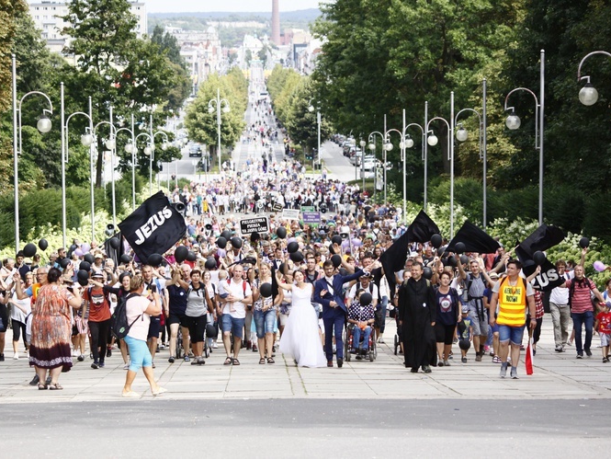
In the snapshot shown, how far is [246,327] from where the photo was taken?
22.8m

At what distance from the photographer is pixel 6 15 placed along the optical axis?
1988 inches

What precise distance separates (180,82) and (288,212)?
3235cm

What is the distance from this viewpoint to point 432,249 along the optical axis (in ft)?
97.0

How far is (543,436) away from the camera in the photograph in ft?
39.9

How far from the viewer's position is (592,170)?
4016 cm

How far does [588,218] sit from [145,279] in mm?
19420

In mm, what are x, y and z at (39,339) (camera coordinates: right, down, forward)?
(-3400, 1407, 16655)

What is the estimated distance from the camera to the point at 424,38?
65.2 meters

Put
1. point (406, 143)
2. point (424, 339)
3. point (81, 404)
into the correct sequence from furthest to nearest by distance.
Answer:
point (406, 143) → point (424, 339) → point (81, 404)

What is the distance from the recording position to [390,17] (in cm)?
6600

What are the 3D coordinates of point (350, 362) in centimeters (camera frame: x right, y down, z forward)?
(72, 213, 2086)

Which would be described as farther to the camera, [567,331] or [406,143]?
[406,143]

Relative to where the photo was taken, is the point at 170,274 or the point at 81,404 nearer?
the point at 81,404

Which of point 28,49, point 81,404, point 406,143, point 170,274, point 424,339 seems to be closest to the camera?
point 81,404

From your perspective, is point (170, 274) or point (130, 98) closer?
point (170, 274)

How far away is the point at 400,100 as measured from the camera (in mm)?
68189

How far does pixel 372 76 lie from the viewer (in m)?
68.9

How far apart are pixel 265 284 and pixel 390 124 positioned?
52.6 m

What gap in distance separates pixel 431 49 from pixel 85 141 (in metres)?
25.5

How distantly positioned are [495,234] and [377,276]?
855 inches

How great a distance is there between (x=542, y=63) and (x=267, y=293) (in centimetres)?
1841

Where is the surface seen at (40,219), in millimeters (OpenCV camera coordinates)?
(-9236, -353, 45559)
